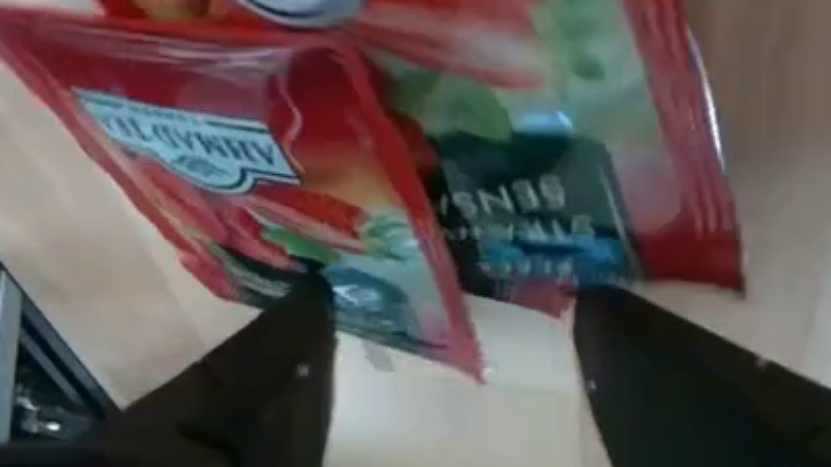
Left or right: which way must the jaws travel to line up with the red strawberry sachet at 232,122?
left

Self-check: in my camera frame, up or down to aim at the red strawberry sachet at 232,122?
up

